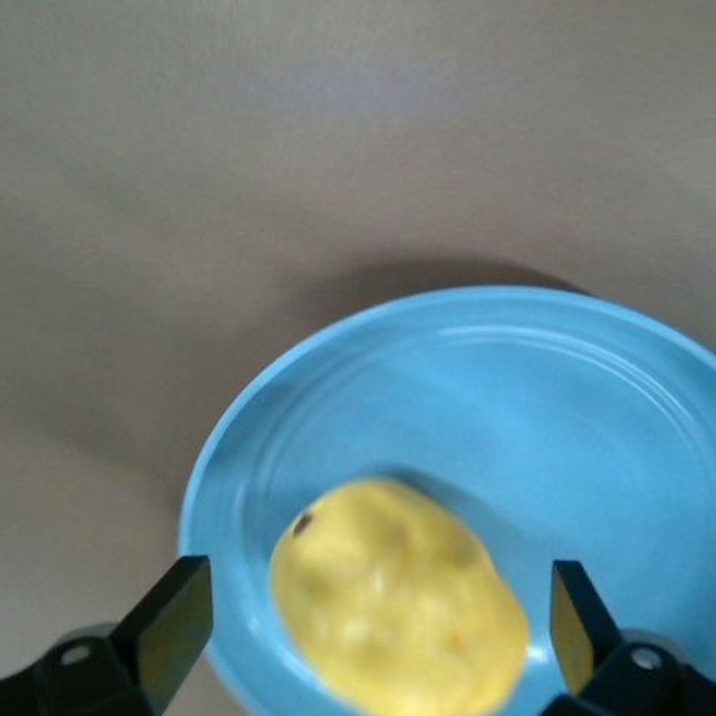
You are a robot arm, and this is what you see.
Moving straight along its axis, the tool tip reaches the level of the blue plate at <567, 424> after 1.0 inches.
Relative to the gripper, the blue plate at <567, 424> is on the right.
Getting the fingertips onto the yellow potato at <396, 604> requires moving 0.1 inches to the right, 0.1 inches down and 0.5 inches back.
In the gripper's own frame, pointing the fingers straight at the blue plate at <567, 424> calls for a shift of 2.2 inches to the right and 1.4 inches up.
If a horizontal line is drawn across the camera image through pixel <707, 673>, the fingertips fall above it.
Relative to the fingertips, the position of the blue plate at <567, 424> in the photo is higher.
